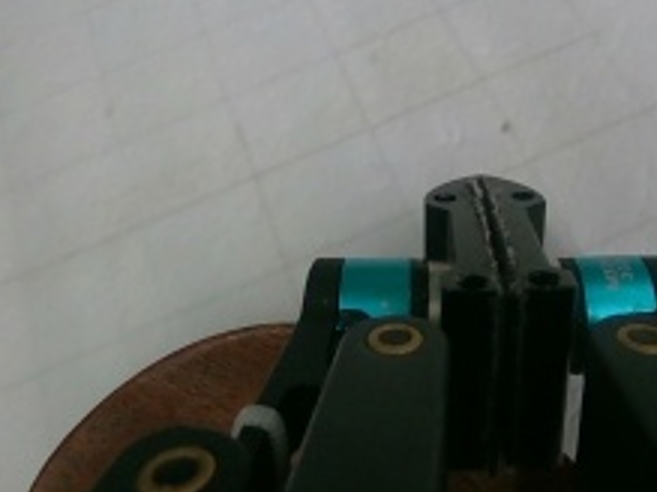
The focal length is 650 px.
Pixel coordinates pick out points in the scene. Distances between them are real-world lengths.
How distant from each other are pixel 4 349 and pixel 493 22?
0.364ft

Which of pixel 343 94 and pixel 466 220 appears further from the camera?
pixel 343 94

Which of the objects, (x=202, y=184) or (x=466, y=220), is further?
(x=202, y=184)

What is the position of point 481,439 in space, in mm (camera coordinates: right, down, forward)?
(17, 21, 71)

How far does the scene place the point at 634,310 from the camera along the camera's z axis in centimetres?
6.8

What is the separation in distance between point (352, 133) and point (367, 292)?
0.06 m

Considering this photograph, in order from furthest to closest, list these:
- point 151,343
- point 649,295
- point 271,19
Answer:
point 271,19
point 151,343
point 649,295

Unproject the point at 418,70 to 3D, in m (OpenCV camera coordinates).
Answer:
(0.018, -0.035, 0.127)

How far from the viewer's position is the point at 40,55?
0.499ft

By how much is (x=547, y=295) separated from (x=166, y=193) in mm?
85

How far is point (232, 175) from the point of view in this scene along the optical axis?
12.8cm

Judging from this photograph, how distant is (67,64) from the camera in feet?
0.49

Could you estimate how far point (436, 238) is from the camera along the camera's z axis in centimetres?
8.9

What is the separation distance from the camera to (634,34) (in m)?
0.12

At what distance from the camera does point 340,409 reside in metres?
0.06

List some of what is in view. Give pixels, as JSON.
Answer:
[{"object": "brown disc", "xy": [130, 415]}]

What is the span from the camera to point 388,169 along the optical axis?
0.395ft

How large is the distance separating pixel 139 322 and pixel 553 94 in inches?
3.40
